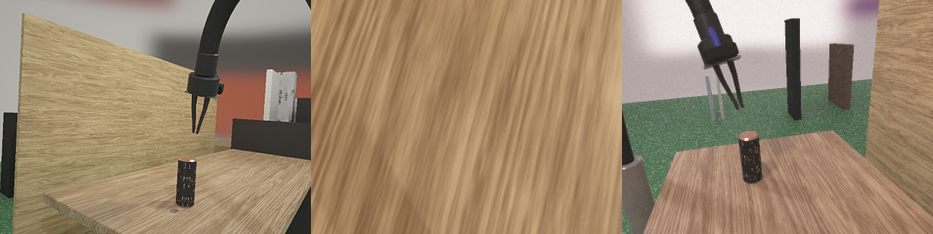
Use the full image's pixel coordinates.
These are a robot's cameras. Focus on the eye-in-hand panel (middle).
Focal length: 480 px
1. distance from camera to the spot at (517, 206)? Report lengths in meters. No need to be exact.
0.32 meters
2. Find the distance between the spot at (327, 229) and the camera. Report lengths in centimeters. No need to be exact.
32 centimeters
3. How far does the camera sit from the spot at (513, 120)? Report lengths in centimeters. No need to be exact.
34 centimeters
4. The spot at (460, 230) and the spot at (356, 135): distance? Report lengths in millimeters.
100 millimeters
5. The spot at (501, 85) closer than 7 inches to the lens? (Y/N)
N
